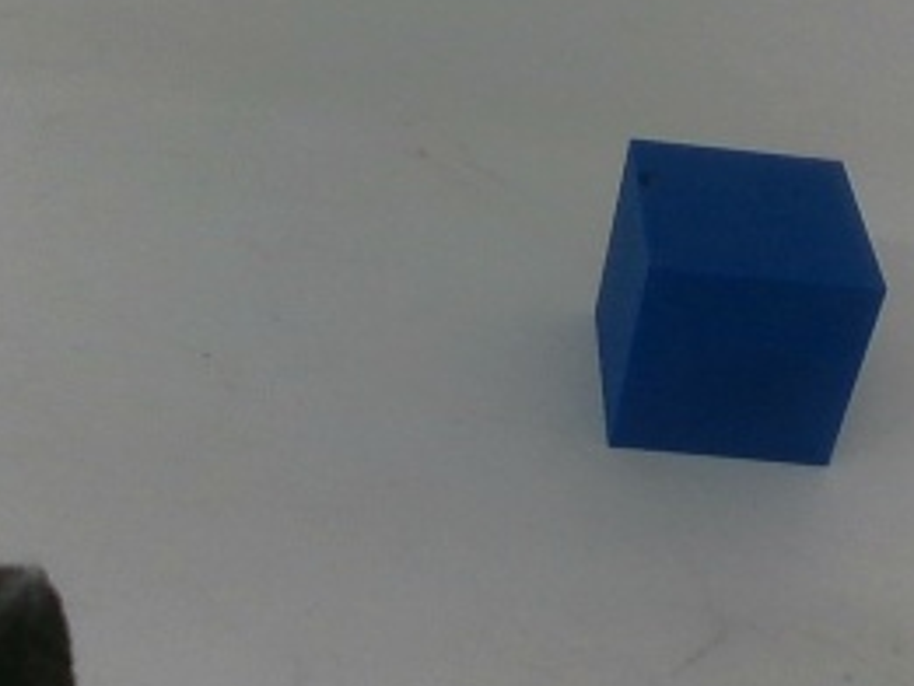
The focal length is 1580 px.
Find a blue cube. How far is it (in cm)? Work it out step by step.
Pixel: (744, 288)
Endpoints: (724, 453), (756, 150)
Size in pixels = sqrt((756 - 724)**2 + (453 - 150)**2) = 305 px
True size ~ 7.0 cm
Depth = focal length * true size / size in pixels = 1580 * 7.0 / 305 = 36.3 cm
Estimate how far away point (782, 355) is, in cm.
34.1
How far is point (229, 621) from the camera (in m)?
0.306
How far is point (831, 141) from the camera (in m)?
0.487
